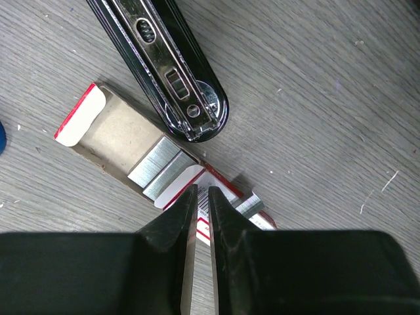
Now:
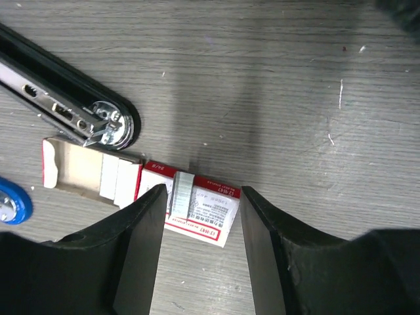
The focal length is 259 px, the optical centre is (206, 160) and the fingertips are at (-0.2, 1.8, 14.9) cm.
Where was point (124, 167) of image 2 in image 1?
[182, 161]
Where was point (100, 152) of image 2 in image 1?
[159, 132]
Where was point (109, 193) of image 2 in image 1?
[141, 180]
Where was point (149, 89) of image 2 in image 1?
[255, 96]
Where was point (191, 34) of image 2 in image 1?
[328, 71]
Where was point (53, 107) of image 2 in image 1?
[168, 70]
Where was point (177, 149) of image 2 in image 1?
[243, 165]
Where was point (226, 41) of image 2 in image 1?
[350, 97]
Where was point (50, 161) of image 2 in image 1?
[88, 115]
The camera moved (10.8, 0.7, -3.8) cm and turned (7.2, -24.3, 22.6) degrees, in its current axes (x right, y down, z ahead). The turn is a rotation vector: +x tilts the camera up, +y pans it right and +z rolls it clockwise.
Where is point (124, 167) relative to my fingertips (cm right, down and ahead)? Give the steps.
In image 1: (182, 161)
Lens distortion: small
With the camera's turn undone = (182, 161) rotated by (-7.2, 24.3, -22.6) degrees = (302, 181)
Parallax in x = 302 - 124 = 178 px
Pixels from centre = 302 - 206 = 96 px
Depth = (focal length * move right - pixels from centre * move ahead) / parallax = (259 * 10.8 - 96 * (-3.8)) / 178 = (2797.2 - (-364.8)) / 178 = 3162 / 178 = 17.8 cm
Right of the camera = (x - centre x) * depth / focal length = (124 - 206) * 17.8 / 259 = -5.6 cm
Down from the camera = (y - centre y) * depth / focal length = (167 - 160) * 17.8 / 259 = 0.5 cm
Offset = (right, down, depth) - fingertips = (-5.6, 0.5, 17.8) - (-0.2, 1.8, 14.9) = (-5.4, -1.3, 2.9) cm
Between the fingers? no
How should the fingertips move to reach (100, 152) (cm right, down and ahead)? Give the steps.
In image 1: (159, 132)
Lens distortion: small
With the camera's turn undone = (159, 132) rotated by (-7.2, 24.3, -22.6) degrees = (267, 163)
Parallax in x = 267 - 100 = 167 px
Pixels from centre = 267 - 206 = 61 px
Depth = (focal length * move right - pixels from centre * move ahead) / parallax = (259 * 10.8 - 61 * (-3.8)) / 167 = (2797.2 - (-231.8)) / 167 = 3029 / 167 = 18.1 cm
Right of the camera = (x - centre x) * depth / focal length = (100 - 206) * 18.1 / 259 = -7.4 cm
Down from the camera = (y - centre y) * depth / focal length = (152 - 160) * 18.1 / 259 = -0.6 cm
Offset = (right, down, depth) - fingertips = (-7.4, -0.6, 18.1) - (-0.2, 1.8, 14.9) = (-7.2, -2.4, 3.2) cm
Between the fingers? no
